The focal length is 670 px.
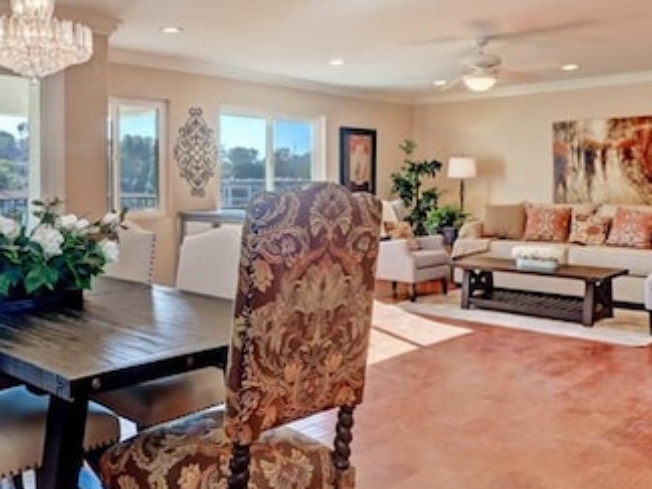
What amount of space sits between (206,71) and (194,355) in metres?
5.45

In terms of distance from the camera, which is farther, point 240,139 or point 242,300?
point 240,139

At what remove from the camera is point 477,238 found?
818 cm

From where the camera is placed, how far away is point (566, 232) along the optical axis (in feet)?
26.0

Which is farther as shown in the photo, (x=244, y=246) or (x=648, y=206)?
(x=648, y=206)

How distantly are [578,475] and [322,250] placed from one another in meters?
1.97

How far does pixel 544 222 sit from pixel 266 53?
3760 millimetres

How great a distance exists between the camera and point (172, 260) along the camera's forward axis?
6.62 metres

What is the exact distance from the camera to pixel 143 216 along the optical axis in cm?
632

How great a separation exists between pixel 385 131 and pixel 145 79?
4.13 metres

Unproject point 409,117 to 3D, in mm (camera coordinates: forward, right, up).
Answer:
(9909, 1147, 1844)

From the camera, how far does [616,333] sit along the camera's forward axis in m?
5.78

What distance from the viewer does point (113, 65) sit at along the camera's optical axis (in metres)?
5.94

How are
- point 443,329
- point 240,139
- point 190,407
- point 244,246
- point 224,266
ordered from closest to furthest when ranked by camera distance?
point 244,246 → point 190,407 → point 224,266 → point 443,329 → point 240,139

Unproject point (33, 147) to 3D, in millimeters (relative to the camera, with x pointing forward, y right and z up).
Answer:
(4493, -2109, 694)

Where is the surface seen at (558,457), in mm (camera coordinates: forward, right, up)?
(3170, 966, -909)

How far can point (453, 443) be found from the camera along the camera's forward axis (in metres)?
3.26

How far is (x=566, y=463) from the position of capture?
311 centimetres

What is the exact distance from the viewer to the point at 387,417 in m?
3.56

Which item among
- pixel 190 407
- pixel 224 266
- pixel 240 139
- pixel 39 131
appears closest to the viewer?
pixel 190 407

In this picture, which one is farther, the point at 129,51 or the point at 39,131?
the point at 129,51

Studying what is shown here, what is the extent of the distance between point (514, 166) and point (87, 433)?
803 centimetres

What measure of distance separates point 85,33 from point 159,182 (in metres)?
3.67
